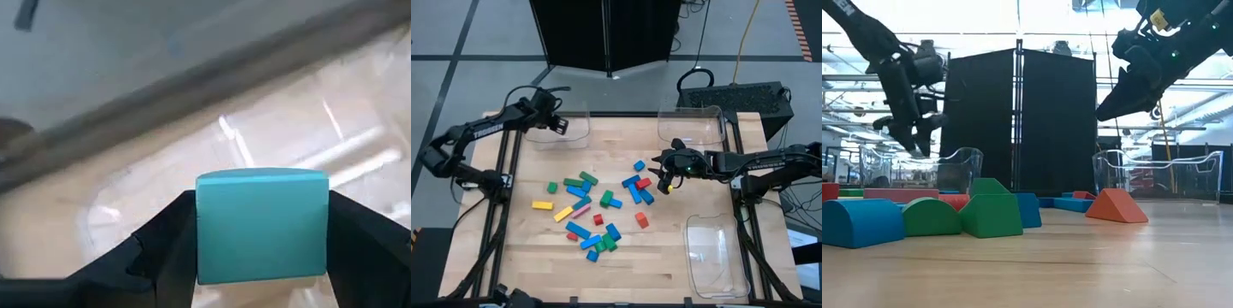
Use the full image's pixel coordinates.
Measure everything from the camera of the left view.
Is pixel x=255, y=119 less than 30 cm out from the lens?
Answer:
Yes
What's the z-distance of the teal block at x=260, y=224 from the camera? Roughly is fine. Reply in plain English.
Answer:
9 cm or so.
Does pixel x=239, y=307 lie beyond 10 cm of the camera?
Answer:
Yes
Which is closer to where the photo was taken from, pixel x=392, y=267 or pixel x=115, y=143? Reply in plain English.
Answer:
Pixel x=392, y=267 sits closer.
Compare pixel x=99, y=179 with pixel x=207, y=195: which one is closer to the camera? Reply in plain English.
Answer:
It's pixel x=207, y=195.
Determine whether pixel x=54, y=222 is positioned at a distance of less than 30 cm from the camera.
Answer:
Yes
